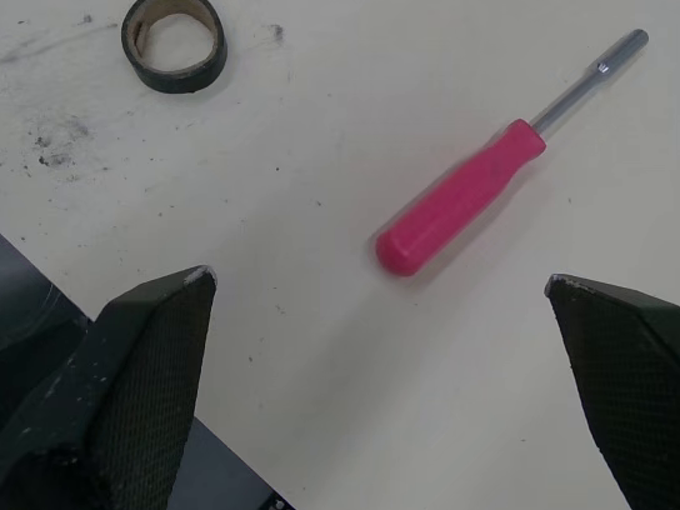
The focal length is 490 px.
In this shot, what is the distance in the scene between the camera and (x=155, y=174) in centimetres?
19.2

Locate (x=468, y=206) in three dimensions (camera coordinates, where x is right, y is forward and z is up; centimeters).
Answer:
(5.1, 19.2, 1.9)

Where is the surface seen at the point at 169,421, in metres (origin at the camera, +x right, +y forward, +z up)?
(-0.027, 0.077, -0.026)

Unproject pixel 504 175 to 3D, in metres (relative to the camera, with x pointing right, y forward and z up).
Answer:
(0.067, 0.197, 0.032)

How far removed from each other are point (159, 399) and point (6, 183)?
158 mm

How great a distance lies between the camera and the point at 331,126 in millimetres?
203

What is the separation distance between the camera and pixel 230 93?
0.201m

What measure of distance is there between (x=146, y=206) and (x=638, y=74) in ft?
0.737

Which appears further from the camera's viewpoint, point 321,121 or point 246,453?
point 321,121

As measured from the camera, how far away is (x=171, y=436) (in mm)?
78

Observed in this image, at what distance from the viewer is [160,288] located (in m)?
0.084

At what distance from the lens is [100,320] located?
7.1 cm

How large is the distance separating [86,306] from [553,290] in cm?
15.9

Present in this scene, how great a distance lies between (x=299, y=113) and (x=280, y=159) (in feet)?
0.071

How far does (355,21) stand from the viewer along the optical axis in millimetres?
212

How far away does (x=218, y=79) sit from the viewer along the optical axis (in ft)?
0.662

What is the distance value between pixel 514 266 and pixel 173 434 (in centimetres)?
15.6

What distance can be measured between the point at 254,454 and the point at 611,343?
135 millimetres

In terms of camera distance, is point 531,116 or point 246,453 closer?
point 246,453

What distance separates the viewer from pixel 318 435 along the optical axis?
17.9 centimetres
